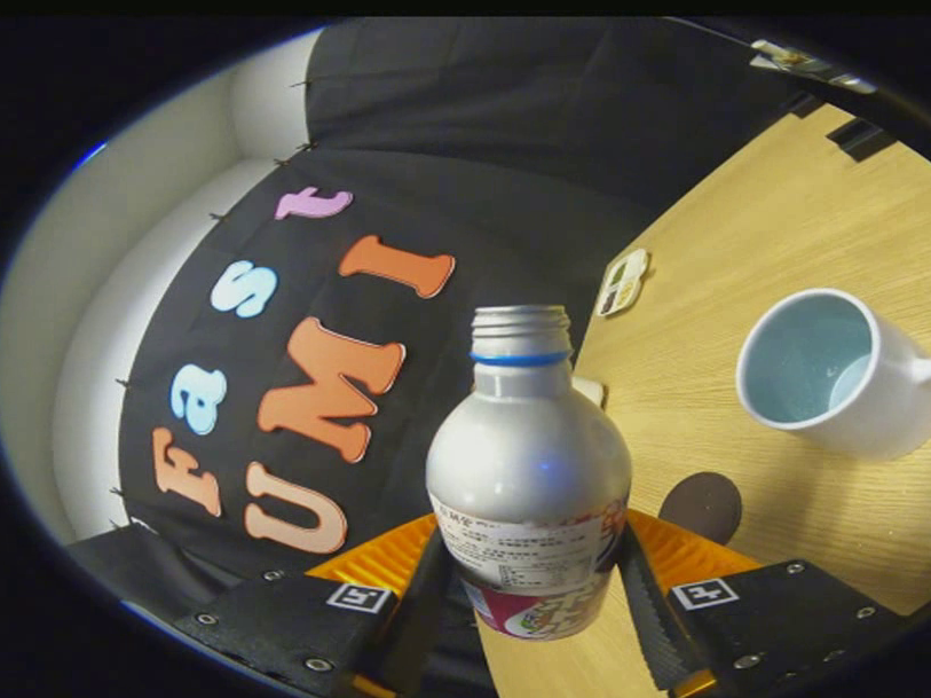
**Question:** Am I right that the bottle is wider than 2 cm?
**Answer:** yes

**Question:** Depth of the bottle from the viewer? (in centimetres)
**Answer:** It's roughly 9.2 cm from the lens.

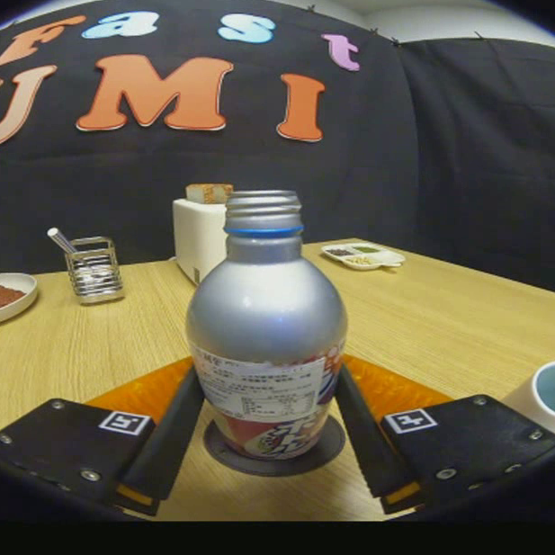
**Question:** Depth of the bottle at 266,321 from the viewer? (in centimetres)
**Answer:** It's roughly 9.1 cm from the lens.

